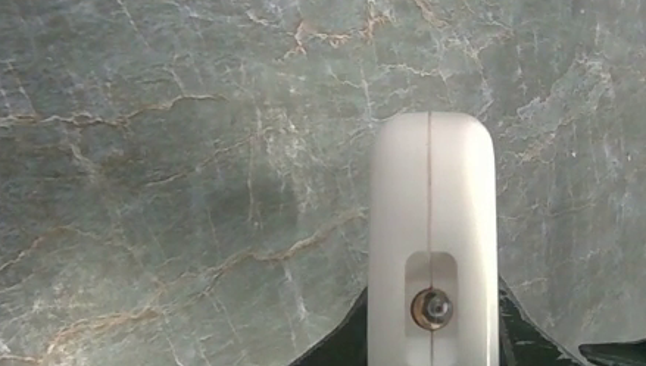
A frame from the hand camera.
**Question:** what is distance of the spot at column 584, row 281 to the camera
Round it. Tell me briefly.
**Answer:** 14 inches or so.

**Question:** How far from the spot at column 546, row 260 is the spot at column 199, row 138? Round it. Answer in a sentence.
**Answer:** That's roughly 8 inches.

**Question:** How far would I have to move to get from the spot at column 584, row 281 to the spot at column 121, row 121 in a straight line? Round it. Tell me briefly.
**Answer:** About 11 inches.

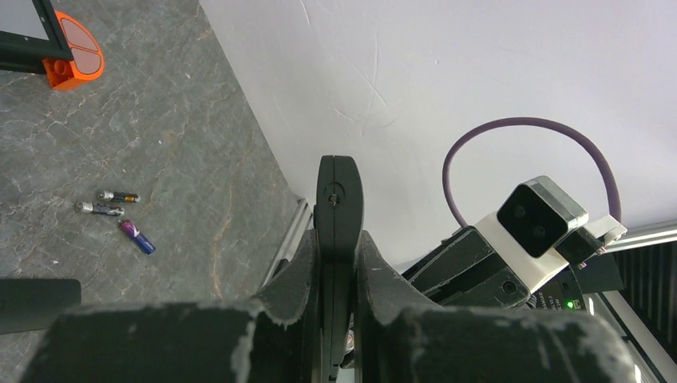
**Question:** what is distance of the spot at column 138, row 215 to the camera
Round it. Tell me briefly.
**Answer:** 15 inches or so.

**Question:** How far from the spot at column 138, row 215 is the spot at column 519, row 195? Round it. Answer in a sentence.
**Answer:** That's roughly 15 inches.

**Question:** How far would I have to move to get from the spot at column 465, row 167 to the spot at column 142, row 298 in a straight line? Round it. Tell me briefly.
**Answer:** About 25 inches.

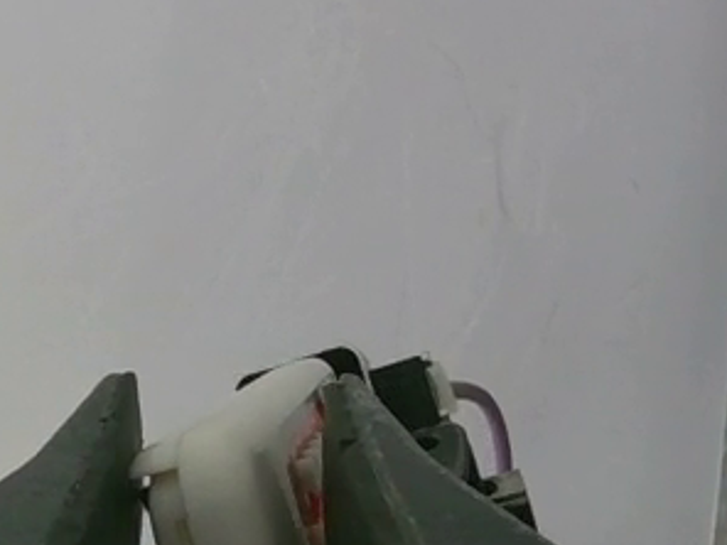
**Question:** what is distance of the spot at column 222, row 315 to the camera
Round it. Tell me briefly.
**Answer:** 30 inches or so.

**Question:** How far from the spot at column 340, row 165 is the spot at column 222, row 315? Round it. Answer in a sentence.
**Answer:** That's roughly 5 inches.

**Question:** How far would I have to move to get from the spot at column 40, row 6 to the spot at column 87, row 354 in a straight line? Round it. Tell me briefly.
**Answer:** About 10 inches.

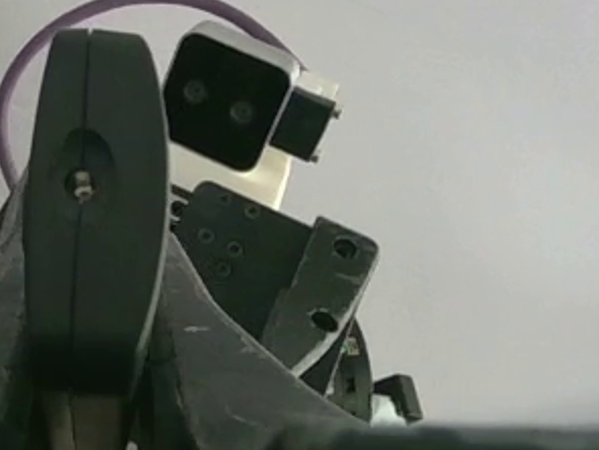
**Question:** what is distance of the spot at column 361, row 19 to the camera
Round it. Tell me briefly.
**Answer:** 31 inches or so.

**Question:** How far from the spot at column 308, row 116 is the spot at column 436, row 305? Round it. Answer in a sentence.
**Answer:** That's roughly 24 inches.

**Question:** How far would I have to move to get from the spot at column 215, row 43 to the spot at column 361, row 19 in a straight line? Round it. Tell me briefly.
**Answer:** About 20 inches.

